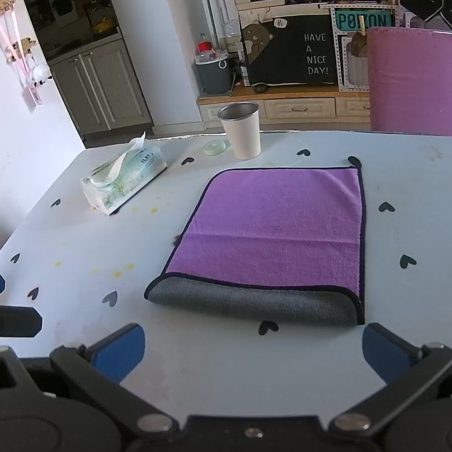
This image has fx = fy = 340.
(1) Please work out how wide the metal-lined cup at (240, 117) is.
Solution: 6.8 centimeters
